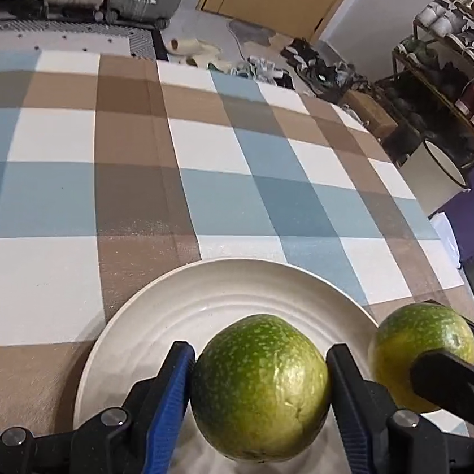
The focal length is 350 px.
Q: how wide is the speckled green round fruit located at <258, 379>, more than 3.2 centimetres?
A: Yes.
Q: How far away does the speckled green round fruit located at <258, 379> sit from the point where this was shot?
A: ~9.8 centimetres.
